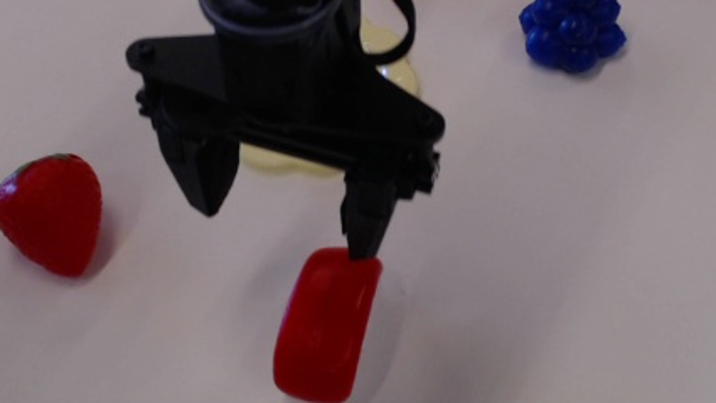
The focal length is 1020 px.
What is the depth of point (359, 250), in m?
0.343
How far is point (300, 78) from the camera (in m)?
0.289
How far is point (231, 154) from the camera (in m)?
0.364
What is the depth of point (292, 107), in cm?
30.0
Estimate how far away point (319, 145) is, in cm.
32.1
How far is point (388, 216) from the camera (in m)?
0.321
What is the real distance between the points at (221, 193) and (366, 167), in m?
0.076
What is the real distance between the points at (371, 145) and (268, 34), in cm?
6.1
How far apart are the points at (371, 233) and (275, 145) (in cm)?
4.2
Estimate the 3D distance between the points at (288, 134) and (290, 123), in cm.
2.0
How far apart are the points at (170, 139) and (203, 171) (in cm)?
1.9
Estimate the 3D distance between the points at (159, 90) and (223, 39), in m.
0.055
